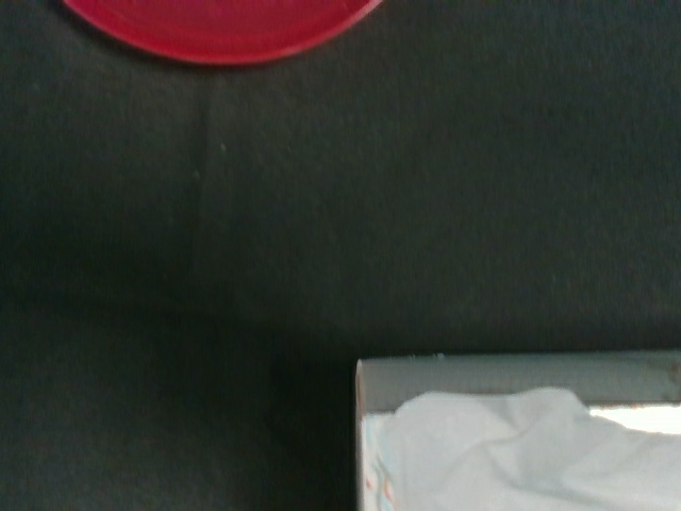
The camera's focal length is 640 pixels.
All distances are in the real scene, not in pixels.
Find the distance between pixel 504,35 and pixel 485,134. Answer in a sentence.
The actual distance between pixel 504,35 and pixel 485,134 is close to 42 mm.

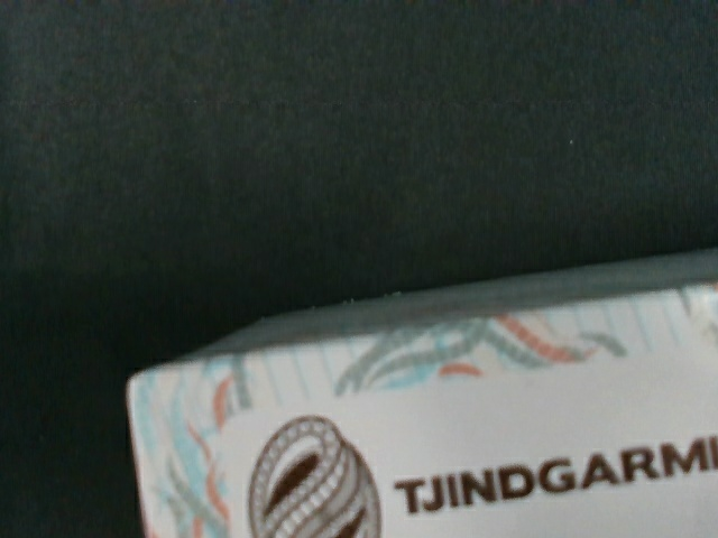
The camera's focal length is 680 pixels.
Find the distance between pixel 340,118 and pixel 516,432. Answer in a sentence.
The actual distance between pixel 340,118 and pixel 516,432 is close to 115 mm.

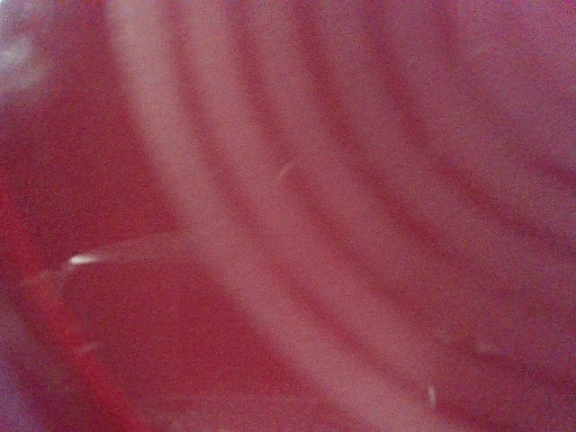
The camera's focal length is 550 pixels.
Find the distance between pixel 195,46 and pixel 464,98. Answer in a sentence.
The actual distance between pixel 195,46 and pixel 464,98 is close to 30 mm.

